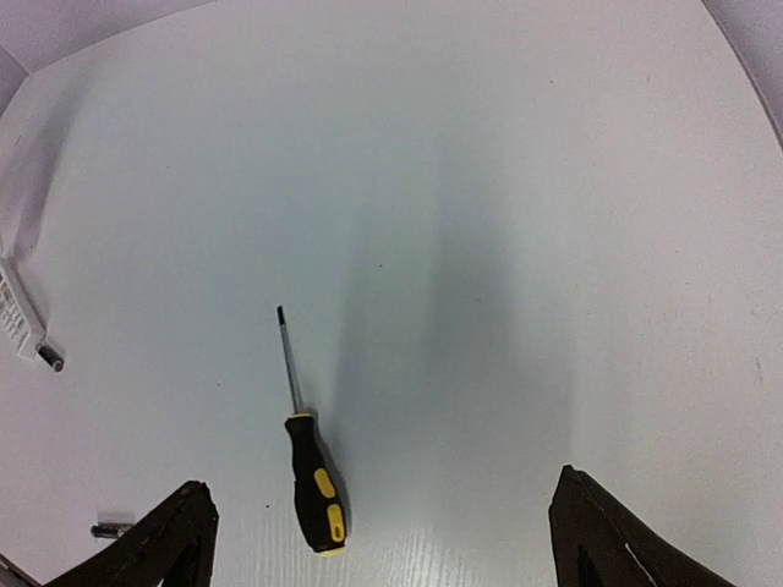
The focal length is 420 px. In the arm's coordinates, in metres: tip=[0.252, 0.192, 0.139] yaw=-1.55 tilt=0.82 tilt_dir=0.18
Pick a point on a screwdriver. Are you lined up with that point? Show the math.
Screwdriver: at (316, 500)
Spot straight below the gripper: (424, 468)
Gap right in the picture ≈ -0.057 m
Gap up in the picture ≈ -0.017 m
Picture right, in the arm's axes = (cos(yaw), sin(yaw)) = (cos(-1.55), sin(-1.55)) = (0.021, -1.000)
Picture up, in the arm's axes = (-sin(yaw), cos(yaw)) = (1.000, 0.021)
Move = gap right × picture right + gap up × picture up = -0.057 × (0.021, -1.000) + (-0.017) × (1.000, 0.021) = (-0.018, 0.057) m
New position = tip + move = (0.252, 0.192) + (-0.018, 0.057) = (0.234, 0.249) m
Distance to move = √((-0.018)² + 0.057²) = 0.060 m
Lined up (within 0.02 m)? 0.060 ≥ 0.02, so no
